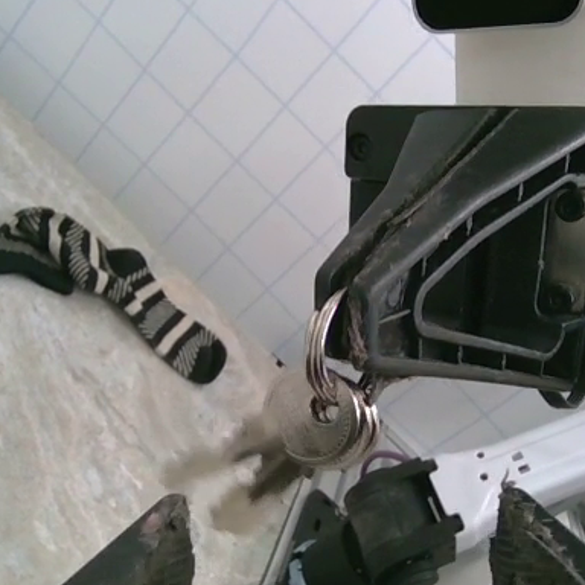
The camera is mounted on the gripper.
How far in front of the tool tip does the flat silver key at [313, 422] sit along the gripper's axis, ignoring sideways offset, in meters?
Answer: 0.007 m
